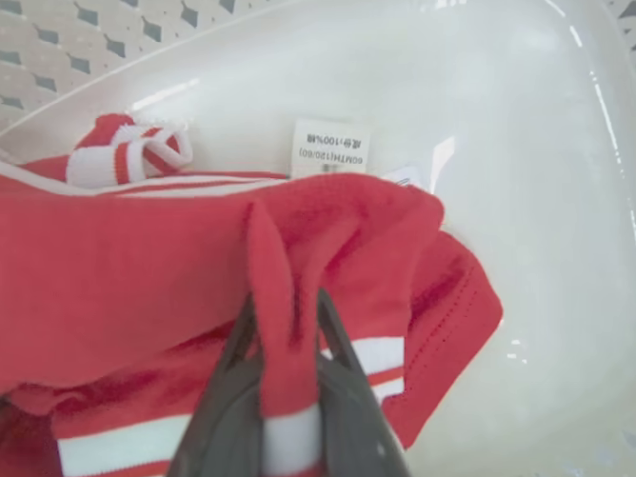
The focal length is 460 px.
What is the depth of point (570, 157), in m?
0.190
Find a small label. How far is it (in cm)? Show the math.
Location: (329, 142)
Edges: (293, 148), (368, 152)
Span in pixels = sqrt((368 - 293)^2 + (152 - 148)^2) = 75 px
Physical span: about 3.2 cm
Depth = focal length * physical span / span in pixels = 460 * 3.2 / 75 = 19.6 cm
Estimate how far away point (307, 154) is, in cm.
19.4
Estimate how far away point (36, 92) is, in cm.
17.2
